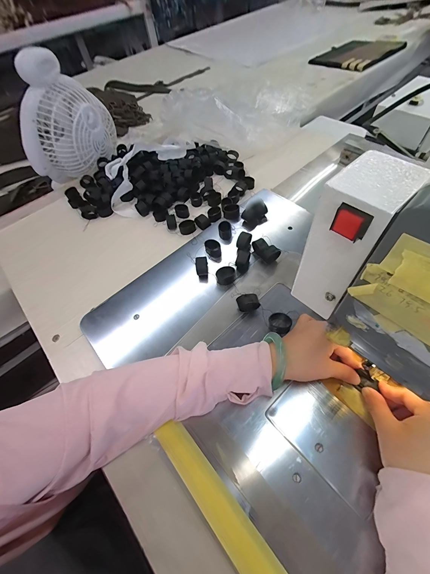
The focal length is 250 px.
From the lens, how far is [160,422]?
28.1 centimetres

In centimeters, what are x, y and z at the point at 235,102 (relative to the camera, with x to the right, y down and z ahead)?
(5.9, -53.1, 71.5)

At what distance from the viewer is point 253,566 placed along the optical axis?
0.773 feet

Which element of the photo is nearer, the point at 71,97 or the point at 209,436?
the point at 209,436

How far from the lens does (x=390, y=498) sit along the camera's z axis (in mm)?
218

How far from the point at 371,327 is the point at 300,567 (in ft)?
0.785

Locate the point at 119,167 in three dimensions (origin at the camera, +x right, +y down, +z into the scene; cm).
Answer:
(-23.1, -28.7, 59.6)

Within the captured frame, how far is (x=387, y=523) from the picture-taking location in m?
0.213

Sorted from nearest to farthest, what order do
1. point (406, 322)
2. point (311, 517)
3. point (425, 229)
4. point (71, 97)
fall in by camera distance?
1. point (425, 229)
2. point (406, 322)
3. point (311, 517)
4. point (71, 97)

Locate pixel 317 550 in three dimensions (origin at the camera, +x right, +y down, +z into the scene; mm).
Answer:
(97, 251, 236)

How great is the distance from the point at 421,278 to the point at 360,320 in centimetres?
6.1

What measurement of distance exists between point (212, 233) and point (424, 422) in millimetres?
388

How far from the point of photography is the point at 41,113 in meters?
0.560

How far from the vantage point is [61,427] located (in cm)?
23.7

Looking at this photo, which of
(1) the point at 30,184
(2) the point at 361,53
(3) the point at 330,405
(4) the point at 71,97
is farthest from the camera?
(2) the point at 361,53

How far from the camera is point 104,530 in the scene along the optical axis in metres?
0.326

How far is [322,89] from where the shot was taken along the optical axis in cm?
96.4

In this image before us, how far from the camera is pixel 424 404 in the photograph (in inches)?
9.48

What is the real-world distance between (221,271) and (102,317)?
21.0cm

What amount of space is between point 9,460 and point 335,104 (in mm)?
1365

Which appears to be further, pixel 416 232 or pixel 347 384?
pixel 347 384
